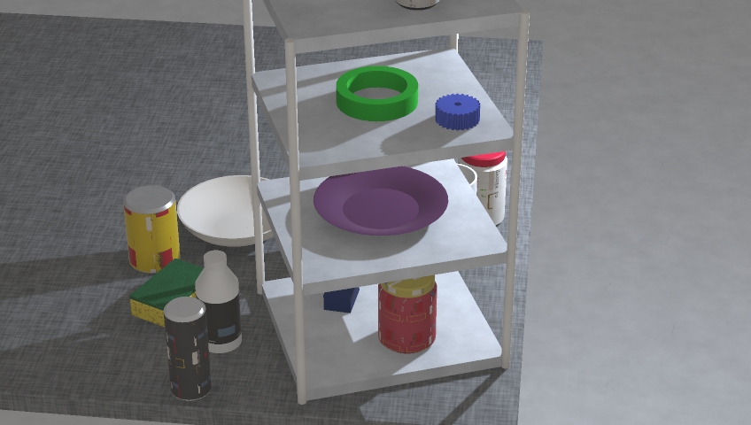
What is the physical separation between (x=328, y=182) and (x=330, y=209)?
0.187ft

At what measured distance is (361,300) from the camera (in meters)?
2.18

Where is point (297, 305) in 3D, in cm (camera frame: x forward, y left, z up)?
(193.7, 9.7, -11.6)

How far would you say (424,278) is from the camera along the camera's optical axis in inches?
80.46

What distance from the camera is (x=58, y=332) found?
215.2 cm

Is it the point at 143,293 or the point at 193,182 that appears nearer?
the point at 143,293

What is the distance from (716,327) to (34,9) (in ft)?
7.84

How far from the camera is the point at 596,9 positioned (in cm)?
473.2

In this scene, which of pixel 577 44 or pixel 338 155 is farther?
pixel 577 44

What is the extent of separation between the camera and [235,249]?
7.626 feet

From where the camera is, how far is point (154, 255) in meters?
2.25

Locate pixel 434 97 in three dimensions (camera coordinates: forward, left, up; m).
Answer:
(1.984, -0.075, 0.145)

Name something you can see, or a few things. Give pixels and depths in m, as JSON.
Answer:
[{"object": "jar", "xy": [407, 314], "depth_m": 2.040}, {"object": "plate", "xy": [381, 201], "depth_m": 2.082}]

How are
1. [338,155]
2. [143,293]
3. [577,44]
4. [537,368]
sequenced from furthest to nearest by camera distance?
1. [577,44]
2. [537,368]
3. [143,293]
4. [338,155]

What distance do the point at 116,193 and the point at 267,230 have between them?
0.27m

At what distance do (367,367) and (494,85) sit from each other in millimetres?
853

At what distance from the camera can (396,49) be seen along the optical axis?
2882mm

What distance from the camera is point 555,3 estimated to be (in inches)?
187.57
